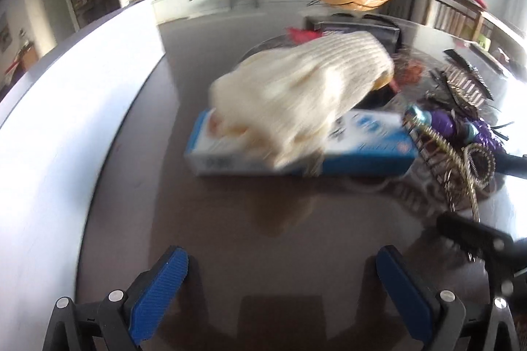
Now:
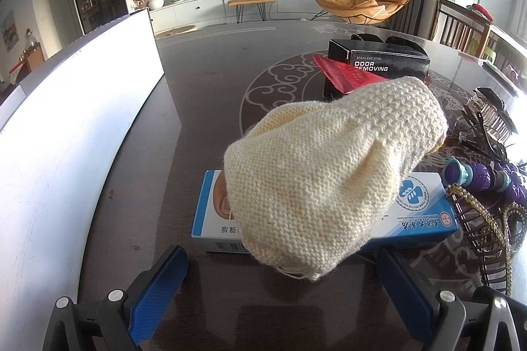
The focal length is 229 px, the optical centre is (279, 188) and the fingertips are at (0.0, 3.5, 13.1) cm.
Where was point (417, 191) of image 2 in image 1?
[375, 124]
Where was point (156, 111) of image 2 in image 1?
[156, 87]
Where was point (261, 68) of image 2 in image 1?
[251, 45]
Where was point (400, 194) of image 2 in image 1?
[359, 124]
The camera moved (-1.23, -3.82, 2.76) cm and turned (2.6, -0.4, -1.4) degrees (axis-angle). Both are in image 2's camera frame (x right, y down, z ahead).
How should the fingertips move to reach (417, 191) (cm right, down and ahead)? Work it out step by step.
Match in image 1: (375, 124)
Lens distortion: too large to triangulate
Estimated depth ≈ 11.8 cm
Right of the camera ≈ 8.1 cm
Down from the camera ≈ 0.2 cm
Offset = (right, down, depth) - fingertips = (8.1, 0.2, 11.8) - (0.0, 3.5, 13.1) = (8.1, -3.3, -1.3) cm
Between the fingers? no
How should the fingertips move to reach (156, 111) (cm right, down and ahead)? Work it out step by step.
Match in image 1: (156, 87)
Lens distortion: too large to triangulate
Estimated depth ≈ 21.1 cm
Right of the camera ≈ -13.3 cm
Down from the camera ≈ -8.2 cm
Offset = (right, down, depth) - fingertips = (-13.3, -8.2, 21.1) - (0.0, 3.5, 13.1) = (-13.3, -11.7, 8.0) cm
Between the fingers? no
